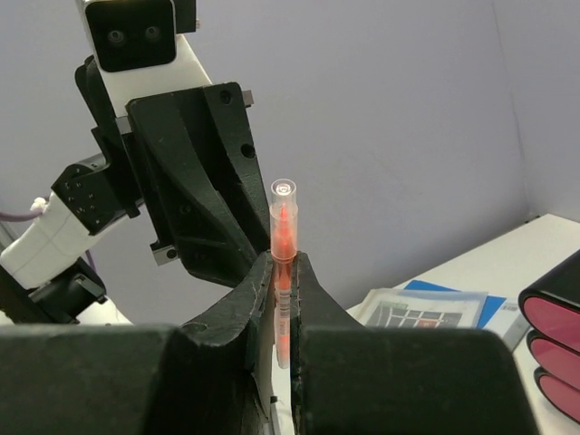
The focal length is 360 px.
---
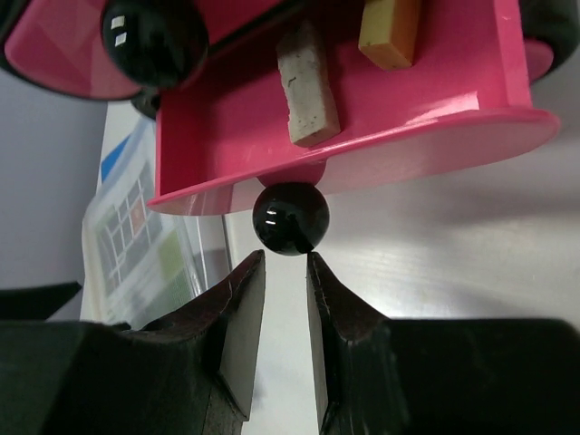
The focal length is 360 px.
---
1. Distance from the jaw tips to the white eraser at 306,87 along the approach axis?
5.7 cm
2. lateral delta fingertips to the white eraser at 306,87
0.8 cm to the right
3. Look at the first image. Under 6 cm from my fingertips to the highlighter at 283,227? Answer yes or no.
yes
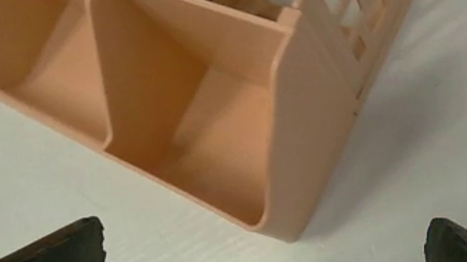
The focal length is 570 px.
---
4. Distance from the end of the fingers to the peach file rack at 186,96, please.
13.3 cm
